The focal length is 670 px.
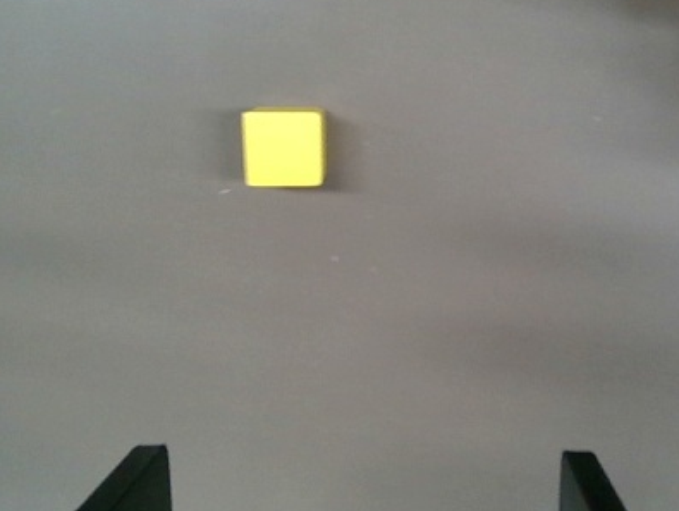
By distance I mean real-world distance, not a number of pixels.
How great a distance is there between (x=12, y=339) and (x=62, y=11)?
25.2 cm

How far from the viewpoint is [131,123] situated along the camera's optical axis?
1.619 ft

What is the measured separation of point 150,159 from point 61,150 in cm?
6.3

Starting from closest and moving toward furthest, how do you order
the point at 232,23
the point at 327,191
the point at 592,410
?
the point at 232,23
the point at 327,191
the point at 592,410

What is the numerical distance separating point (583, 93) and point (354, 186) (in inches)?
7.22

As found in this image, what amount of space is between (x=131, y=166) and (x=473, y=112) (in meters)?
0.25

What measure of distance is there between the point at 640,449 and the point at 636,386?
6.1 cm

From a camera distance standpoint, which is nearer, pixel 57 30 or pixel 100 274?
pixel 57 30

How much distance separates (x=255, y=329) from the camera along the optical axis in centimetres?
53.6

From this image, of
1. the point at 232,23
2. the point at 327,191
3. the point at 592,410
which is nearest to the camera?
the point at 232,23

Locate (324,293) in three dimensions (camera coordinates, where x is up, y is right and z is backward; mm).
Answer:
(-29, -11, -525)

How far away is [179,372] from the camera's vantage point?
549 mm

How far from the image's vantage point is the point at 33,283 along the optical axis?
532 mm

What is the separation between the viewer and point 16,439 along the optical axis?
1.876 feet

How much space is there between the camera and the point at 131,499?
0.14m

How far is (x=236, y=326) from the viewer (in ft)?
1.76

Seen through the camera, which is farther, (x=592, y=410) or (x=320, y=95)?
(x=592, y=410)

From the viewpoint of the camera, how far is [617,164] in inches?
19.06

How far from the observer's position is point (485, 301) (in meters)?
0.52

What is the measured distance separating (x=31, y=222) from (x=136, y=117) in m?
0.11

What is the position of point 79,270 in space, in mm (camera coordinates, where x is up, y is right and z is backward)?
(-11, -194, -528)

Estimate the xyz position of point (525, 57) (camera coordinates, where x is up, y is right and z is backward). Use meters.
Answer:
(0.144, 0.135, -0.466)

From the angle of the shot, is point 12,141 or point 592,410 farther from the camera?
point 592,410
